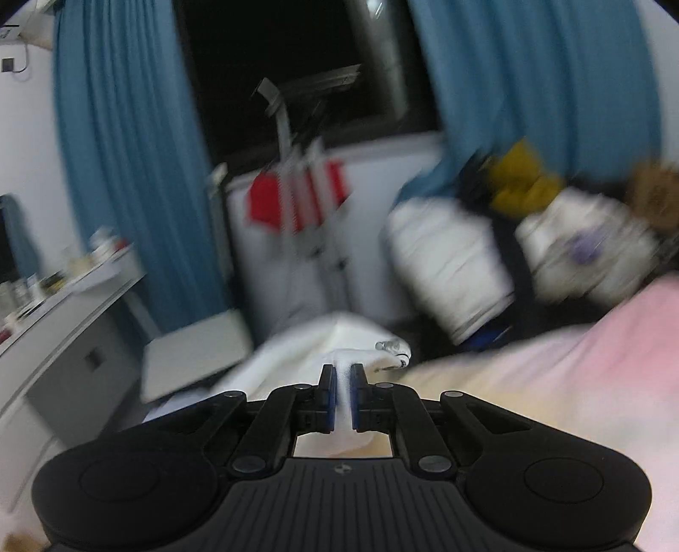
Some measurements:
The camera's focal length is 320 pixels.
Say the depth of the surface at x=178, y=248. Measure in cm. about 137.2 centimeters
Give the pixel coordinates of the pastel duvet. x=552, y=382
